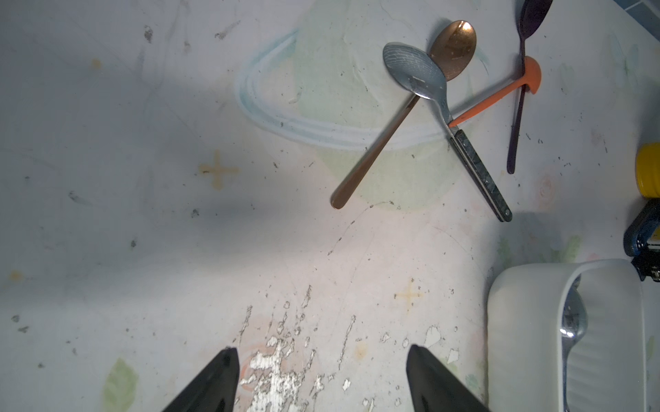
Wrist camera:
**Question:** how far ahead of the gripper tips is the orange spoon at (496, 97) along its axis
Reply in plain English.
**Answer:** It's 20.0 cm.

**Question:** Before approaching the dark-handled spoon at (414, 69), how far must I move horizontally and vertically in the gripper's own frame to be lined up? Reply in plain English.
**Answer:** The gripper should go 7.8 cm right and 10.3 cm up.

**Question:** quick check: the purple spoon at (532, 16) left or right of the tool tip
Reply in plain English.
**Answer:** The answer is right.

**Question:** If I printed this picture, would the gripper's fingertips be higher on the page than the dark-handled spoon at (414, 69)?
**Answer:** No.

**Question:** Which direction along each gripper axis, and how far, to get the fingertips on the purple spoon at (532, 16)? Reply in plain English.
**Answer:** The TCP reaches the purple spoon at (532, 16) after a tool-frame translation of 24.0 cm right, 15.9 cm up and 27.3 cm forward.

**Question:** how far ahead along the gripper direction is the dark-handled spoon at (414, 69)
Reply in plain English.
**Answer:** Approximately 17.2 cm.

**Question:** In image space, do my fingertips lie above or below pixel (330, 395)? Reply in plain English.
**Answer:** The fingertips appear above pixel (330, 395) in the photo.

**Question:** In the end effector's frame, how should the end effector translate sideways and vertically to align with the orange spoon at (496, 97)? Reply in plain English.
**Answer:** The in-plane displacement from the gripper axis to the orange spoon at (496, 97) amounts to 17.6 cm right and 8.1 cm up.

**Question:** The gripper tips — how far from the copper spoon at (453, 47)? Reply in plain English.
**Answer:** 25.7 cm from the fingertips.

